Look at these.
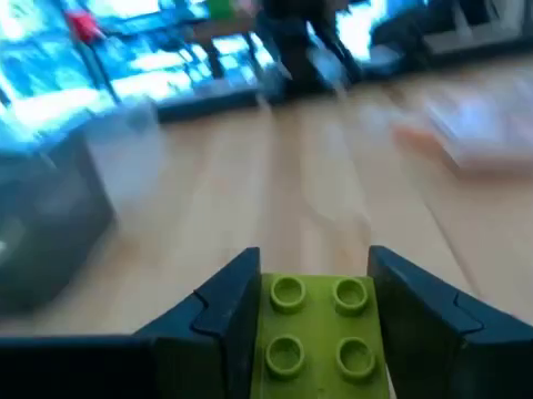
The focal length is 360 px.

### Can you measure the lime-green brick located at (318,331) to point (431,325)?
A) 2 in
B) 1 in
B

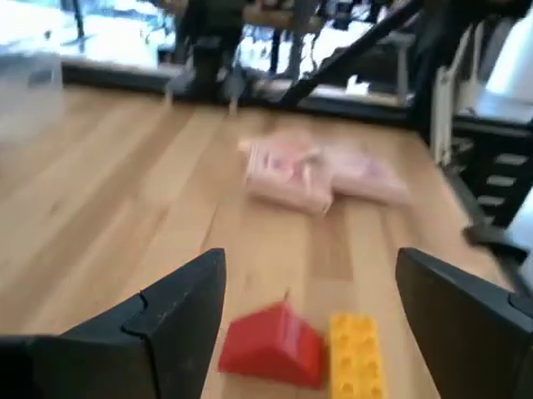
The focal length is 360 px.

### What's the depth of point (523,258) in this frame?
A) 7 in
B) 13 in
B

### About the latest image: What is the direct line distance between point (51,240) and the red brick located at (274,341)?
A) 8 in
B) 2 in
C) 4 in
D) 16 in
A

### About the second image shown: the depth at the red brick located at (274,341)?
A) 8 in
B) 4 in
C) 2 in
A

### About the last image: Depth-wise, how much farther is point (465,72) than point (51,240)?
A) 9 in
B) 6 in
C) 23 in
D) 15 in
A

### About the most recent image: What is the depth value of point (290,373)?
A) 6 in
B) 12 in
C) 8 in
C

